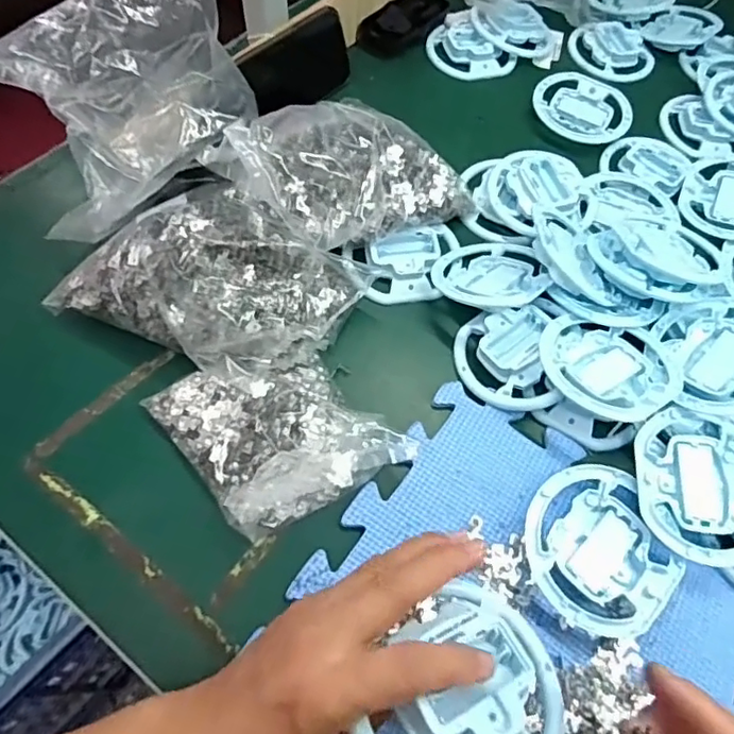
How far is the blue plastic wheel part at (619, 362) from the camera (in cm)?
45.2
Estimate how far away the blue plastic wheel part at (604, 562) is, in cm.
40.8
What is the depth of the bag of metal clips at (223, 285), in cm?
46.9
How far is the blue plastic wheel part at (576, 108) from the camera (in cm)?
66.1
